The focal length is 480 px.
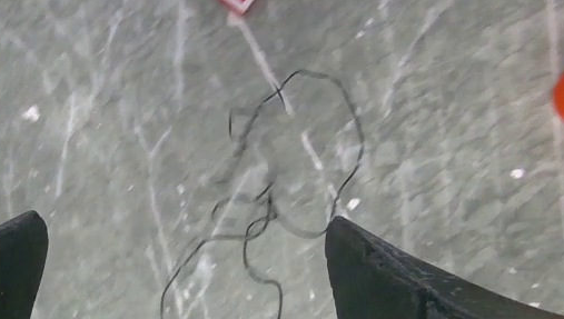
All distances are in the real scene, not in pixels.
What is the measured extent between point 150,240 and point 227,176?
0.261 ft

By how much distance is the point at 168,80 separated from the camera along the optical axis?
0.357 m

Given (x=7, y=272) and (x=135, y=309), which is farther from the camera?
(x=135, y=309)

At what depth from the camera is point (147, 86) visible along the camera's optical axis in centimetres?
35.7

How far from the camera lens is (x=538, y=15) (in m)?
0.353

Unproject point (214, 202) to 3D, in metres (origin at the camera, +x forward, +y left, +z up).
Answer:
(0.363, 0.052, -0.033)

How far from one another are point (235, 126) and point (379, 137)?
0.104 m

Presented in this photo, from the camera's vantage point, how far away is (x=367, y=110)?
0.358 meters

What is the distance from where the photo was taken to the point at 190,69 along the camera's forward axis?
1.169 feet

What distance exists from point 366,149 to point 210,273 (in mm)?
149

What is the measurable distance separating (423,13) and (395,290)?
0.965ft

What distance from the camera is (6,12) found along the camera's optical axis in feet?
1.162

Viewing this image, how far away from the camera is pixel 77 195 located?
0.363 meters

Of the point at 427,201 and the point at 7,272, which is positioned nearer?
the point at 7,272

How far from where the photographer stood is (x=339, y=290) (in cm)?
13.6

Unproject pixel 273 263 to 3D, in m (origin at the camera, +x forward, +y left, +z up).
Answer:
(0.365, 0.008, -0.079)

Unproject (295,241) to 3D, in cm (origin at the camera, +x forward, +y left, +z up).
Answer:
(36.4, -0.9, -6.1)

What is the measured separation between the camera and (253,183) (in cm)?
36.1

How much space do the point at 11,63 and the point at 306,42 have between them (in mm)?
233

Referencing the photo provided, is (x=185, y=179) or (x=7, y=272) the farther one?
(x=185, y=179)

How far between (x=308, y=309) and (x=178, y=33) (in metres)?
0.229
